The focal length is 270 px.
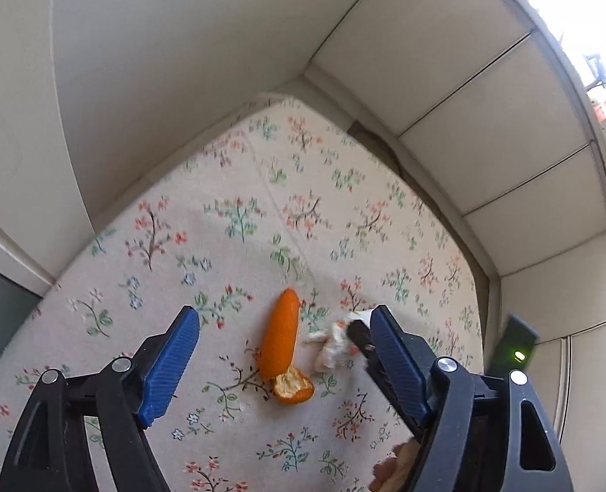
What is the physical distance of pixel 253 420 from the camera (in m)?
0.18

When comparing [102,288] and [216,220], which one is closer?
[102,288]

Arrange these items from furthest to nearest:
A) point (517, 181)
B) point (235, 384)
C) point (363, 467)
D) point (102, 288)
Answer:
point (517, 181) → point (363, 467) → point (235, 384) → point (102, 288)

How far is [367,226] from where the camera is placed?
31.4cm

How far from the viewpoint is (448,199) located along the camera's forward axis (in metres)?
0.93

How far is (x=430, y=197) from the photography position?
0.97 meters

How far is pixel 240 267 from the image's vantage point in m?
0.22

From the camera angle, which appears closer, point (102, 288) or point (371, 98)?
point (102, 288)

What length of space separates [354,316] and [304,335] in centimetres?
4.9

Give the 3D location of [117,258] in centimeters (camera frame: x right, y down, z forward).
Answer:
(-13.8, 1.0, 17.1)

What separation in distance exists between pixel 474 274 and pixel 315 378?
1062 millimetres

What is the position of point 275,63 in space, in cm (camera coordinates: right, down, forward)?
(-6.2, -45.0, 56.4)

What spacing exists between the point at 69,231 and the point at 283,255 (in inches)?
7.23

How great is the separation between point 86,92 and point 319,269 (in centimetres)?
30.1

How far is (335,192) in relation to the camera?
1.016ft

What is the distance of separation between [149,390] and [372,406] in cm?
25.5

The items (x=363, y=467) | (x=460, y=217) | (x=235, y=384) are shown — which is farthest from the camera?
(x=460, y=217)

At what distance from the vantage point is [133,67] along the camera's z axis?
0.21 m

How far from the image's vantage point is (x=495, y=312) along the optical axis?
3.120 feet

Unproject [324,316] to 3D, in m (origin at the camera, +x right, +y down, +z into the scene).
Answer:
(0.021, 0.066, 0.254)

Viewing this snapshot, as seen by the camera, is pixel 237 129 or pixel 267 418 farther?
pixel 237 129

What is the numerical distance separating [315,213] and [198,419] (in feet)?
0.73

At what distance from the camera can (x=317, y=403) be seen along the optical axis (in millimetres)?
217
